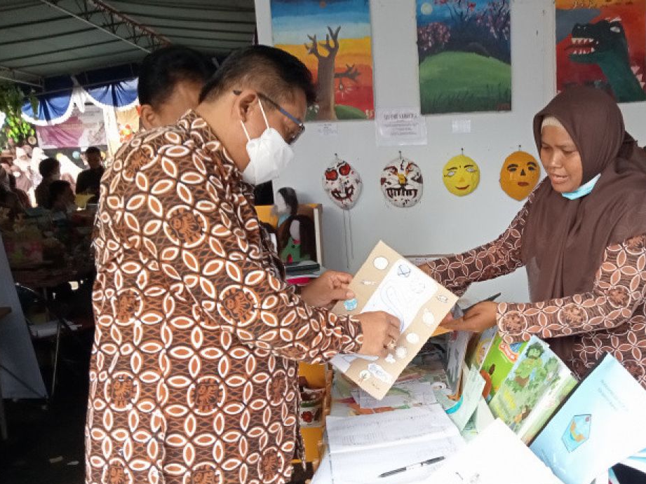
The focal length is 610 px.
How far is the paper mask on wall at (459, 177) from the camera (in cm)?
343.0
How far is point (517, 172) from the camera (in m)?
3.43
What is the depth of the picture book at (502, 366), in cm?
162.0
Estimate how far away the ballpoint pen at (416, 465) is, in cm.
145.2
